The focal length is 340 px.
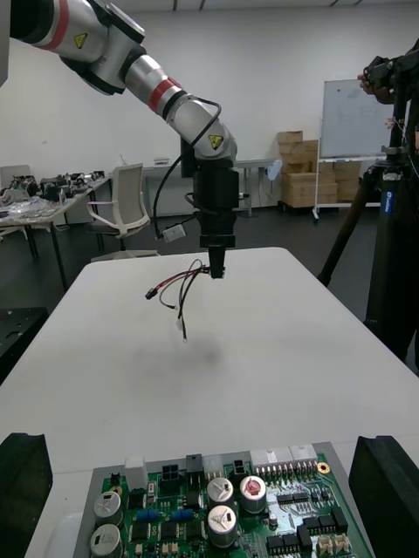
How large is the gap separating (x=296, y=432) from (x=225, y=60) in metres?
4.97

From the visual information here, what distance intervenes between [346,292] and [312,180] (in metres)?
2.46

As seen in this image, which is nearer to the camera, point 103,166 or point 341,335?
point 341,335

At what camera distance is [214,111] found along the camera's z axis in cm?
59.8

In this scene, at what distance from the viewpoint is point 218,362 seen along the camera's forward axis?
629 mm

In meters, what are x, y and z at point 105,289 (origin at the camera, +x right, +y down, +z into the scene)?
(-0.291, 0.027, 1.004)

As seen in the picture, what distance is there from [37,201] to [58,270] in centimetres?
79.2

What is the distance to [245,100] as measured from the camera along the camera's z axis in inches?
178.58

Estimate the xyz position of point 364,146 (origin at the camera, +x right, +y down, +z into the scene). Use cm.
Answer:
(200.5, -167.4, 427.5)

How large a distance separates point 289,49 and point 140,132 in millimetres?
2203

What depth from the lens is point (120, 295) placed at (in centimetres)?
95.3

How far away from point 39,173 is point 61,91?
107.8cm

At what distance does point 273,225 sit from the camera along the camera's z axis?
453.7 cm

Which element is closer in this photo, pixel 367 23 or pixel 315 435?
pixel 315 435

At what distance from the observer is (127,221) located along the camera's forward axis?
306.0 cm

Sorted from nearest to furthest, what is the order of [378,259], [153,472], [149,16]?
[153,472] < [378,259] < [149,16]

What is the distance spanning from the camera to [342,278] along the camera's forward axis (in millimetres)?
2861

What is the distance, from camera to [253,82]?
447.9 centimetres

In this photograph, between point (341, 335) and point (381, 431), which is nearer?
point (381, 431)

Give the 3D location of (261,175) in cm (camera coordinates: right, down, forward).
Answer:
(82.8, -152.5, 500.6)

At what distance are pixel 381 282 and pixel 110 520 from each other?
952 millimetres

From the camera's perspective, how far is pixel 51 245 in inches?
167.84

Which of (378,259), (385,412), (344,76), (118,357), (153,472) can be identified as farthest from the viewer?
(344,76)
